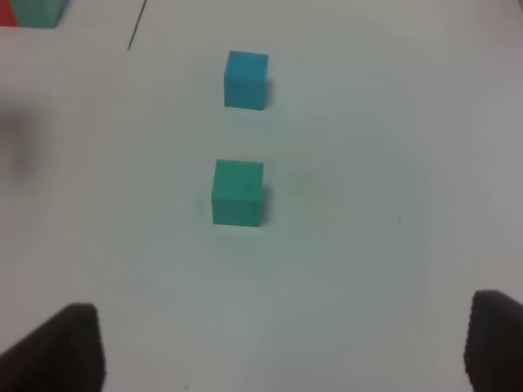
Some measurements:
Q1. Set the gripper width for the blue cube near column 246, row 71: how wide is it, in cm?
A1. around 4 cm

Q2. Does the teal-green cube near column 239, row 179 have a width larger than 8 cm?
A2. nope

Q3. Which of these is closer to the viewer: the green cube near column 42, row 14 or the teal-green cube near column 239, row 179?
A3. the teal-green cube

